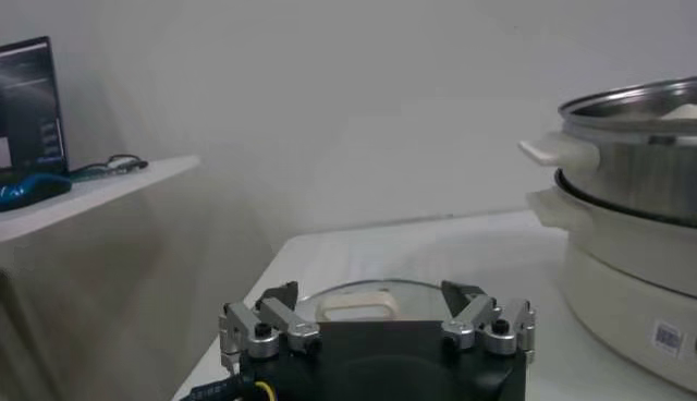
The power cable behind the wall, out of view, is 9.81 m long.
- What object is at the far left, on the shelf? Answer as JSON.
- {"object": "laptop"}
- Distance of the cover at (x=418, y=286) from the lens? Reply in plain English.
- The camera is separated from the cover at (x=418, y=286) by 49.3 centimetres.
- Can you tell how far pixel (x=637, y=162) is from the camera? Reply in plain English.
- The range from the camera to pixel (x=637, y=162) is 25.6 centimetres.
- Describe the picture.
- A robot gripper faces a white table holding a clear lid with a pale handle, with a stacked cooking pot on the right and a shelf with a screen on the left.
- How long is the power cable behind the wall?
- 9.81 m
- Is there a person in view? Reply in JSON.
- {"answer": "no"}
